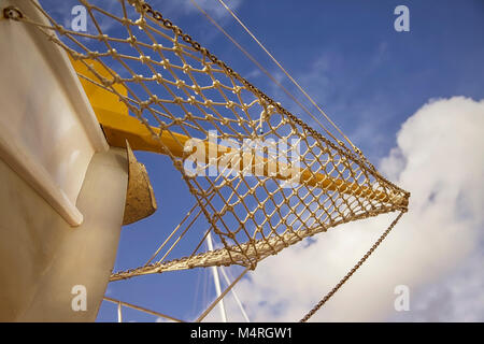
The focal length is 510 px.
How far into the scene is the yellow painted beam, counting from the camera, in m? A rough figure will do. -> 3.7 metres.
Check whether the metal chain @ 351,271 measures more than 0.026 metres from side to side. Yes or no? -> yes
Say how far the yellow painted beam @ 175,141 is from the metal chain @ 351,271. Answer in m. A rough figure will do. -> roughly 2.6 metres
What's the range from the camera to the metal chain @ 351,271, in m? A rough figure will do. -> It's 5.3 metres away.
